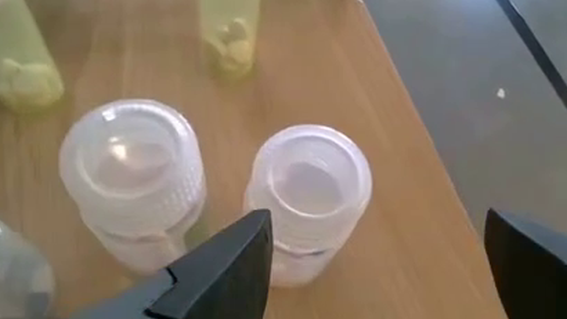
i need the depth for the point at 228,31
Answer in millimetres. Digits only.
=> 176
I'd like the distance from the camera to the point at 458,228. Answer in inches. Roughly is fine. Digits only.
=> 7
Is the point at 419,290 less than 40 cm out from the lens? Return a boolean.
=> True
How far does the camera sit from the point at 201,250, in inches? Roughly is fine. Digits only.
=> 3
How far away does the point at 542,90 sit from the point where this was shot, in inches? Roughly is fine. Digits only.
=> 63
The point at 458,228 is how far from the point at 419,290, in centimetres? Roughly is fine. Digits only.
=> 3
